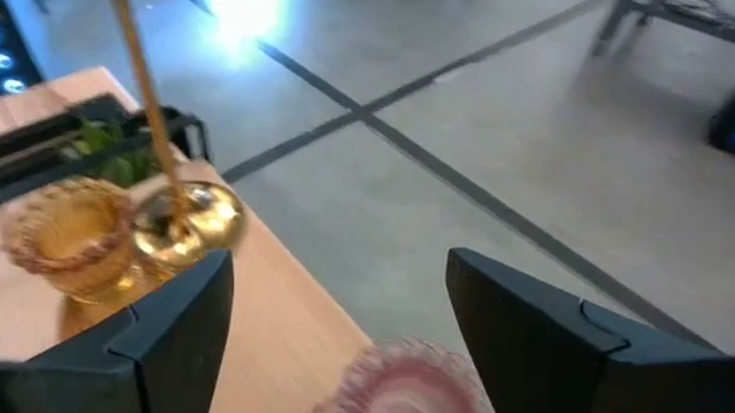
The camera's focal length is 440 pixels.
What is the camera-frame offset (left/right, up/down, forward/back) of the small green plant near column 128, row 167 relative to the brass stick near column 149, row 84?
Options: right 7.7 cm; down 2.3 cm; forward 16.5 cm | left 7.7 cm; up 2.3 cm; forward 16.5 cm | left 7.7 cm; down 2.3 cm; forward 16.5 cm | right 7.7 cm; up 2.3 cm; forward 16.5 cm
left 7.7 cm; down 2.3 cm; forward 16.5 cm
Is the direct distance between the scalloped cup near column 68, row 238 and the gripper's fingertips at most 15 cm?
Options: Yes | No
Yes
